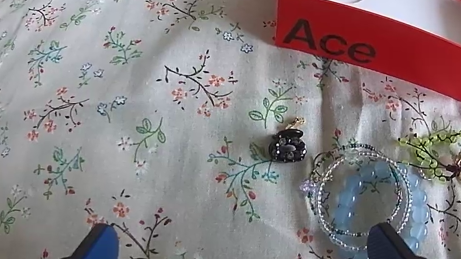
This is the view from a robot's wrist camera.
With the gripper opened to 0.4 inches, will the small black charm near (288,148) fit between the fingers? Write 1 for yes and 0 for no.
0
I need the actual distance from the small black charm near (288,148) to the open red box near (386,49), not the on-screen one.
From the small black charm near (288,148) to the open red box near (386,49) it is 4.2 inches.
